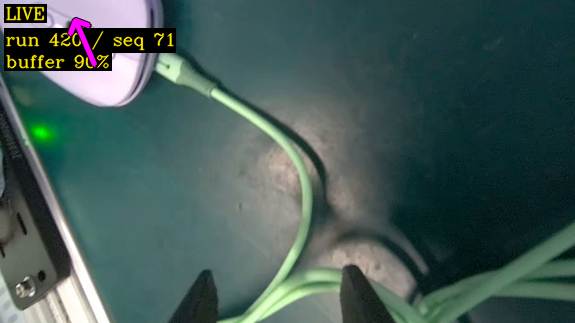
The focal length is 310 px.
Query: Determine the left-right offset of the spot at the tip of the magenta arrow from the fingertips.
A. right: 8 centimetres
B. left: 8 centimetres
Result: B
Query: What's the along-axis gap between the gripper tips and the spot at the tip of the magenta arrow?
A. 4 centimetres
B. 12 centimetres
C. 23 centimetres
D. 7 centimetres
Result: D
